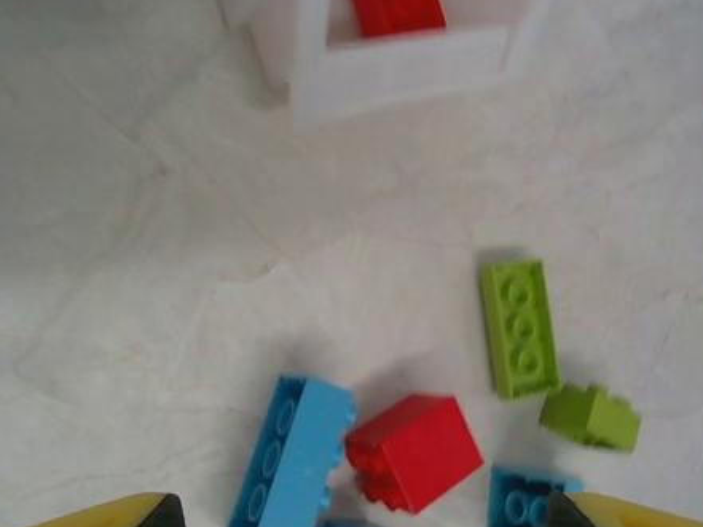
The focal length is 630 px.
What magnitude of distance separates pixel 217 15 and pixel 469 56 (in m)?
0.105

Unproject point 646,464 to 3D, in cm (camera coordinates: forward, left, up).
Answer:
(33.0, -16.0, -10.9)

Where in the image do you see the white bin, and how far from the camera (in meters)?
(402, 66), 0.247 meters

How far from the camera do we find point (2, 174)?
0.711 feet

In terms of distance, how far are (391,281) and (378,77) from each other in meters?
0.087

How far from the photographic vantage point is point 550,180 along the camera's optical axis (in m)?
0.328

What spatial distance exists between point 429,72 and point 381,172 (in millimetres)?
49

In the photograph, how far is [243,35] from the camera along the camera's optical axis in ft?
0.867

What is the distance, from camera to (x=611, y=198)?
34.7 cm

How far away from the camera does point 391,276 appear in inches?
10.95

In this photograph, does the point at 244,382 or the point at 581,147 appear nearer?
the point at 244,382

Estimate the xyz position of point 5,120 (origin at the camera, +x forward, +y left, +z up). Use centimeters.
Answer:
(22.0, 12.0, 5.0)

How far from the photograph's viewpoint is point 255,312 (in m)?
0.249

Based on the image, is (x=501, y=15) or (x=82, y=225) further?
(x=501, y=15)

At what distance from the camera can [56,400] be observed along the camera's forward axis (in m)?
0.213

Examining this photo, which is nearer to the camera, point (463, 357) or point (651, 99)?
point (463, 357)

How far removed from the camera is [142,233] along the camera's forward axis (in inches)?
9.22

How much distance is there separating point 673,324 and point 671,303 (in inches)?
0.47
